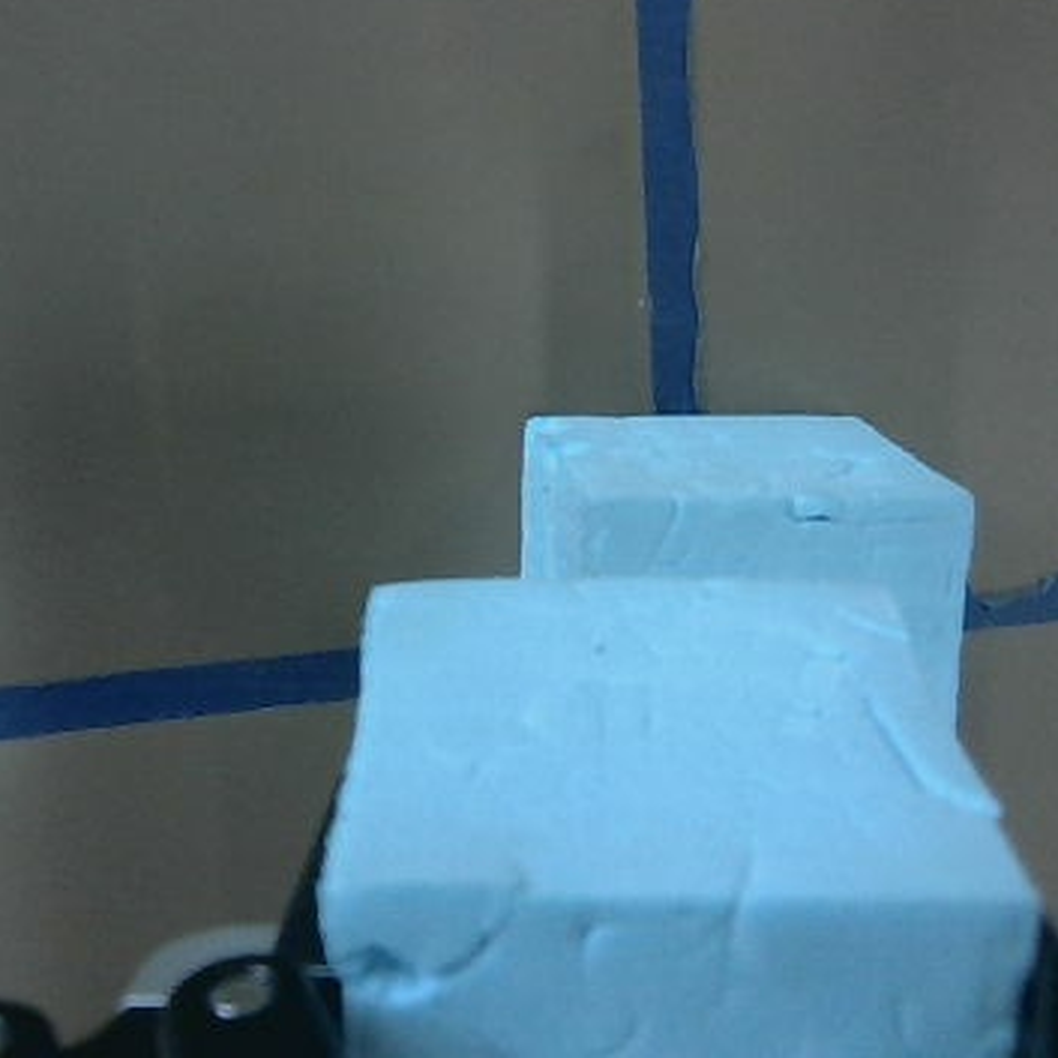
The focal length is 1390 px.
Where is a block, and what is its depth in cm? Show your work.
Location: (660, 816)
Opposite edges: (337, 818), (996, 818)
Span in pixels = 996 − 337 = 659 px
Actual span ≈ 5.7 cm
Depth = focal length × actual span / span in pixels = 1390 × 5.7 / 659 = 12.0 cm
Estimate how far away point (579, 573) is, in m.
0.206
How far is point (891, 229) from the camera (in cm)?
24.8
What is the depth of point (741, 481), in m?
0.208
